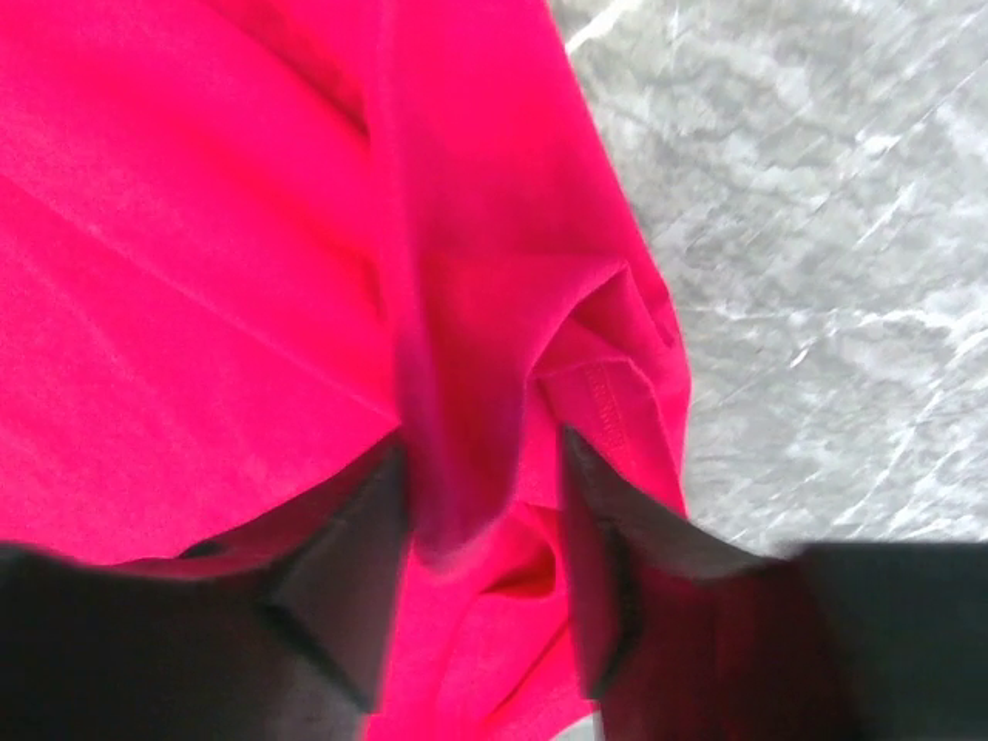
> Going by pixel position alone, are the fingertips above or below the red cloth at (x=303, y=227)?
Below.
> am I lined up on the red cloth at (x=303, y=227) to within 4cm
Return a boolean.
False
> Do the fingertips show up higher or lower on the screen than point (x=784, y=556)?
Higher.
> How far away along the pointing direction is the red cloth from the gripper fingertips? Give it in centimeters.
4.7cm.
